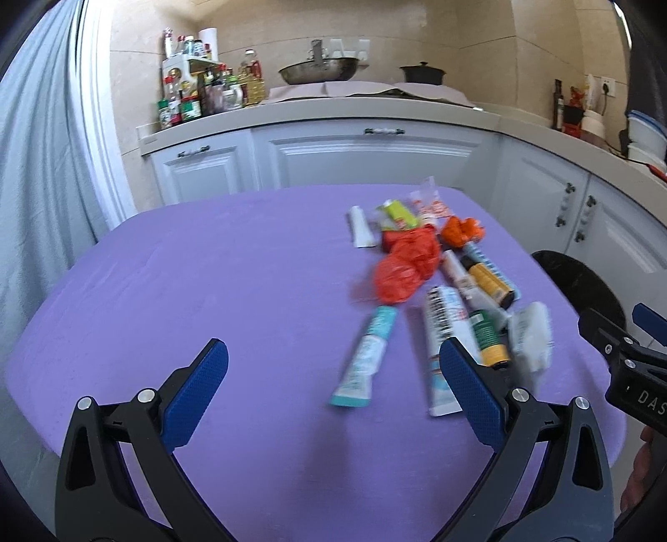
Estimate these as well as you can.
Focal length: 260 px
Quick one: depth of the green-and-yellow bottle @ (488, 338)?
[A] 6.1 inches
[B] 10.2 inches
[C] 3.7 inches
Answer: A
Quick one: depth of the larger white tube @ (450, 316)?
[A] 0.8 inches
[B] 3.4 inches
[C] 6.8 inches
[D] 1.7 inches
Answer: C
Quick one: depth of the teal-and-white tube @ (365, 359)?
[A] 6.5 inches
[B] 3.5 inches
Answer: A
Quick one: depth of the crumpled white wrapper @ (532, 340)?
[A] 5.7 inches
[B] 2.8 inches
Answer: A
Quick one: depth of the amber bottle @ (486, 281)?
[A] 8.2 inches
[B] 2.8 inches
[C] 4.8 inches
[D] 1.6 inches
Answer: A
Quick one: depth of the purple-covered table @ (209, 271)?
[A] 7.3 inches
[B] 10.7 inches
[C] 5.0 inches
Answer: B
The orange wrapper @ (461, 231) or the spot at pixel (203, 447), which one's closer?
[A] the orange wrapper @ (461, 231)
[B] the spot at pixel (203, 447)
Answer: B
Depth estimate for the red plastic bag @ (407, 267), please.
[A] 17.0 inches
[B] 8.3 inches
Answer: B
